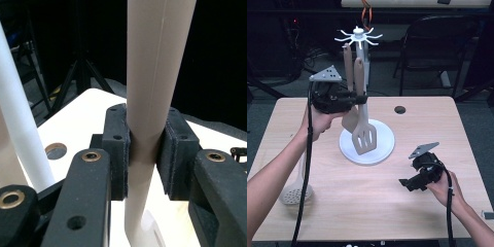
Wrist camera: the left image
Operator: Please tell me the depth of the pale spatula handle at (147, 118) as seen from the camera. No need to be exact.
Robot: 8 cm
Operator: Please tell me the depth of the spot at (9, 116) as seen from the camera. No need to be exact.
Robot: 14 cm
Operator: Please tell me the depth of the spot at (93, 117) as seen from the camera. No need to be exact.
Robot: 57 cm
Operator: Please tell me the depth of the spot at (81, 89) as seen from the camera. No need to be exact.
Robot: 169 cm
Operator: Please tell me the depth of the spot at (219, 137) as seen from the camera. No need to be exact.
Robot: 54 cm
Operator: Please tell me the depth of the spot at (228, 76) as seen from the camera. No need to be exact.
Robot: 123 cm
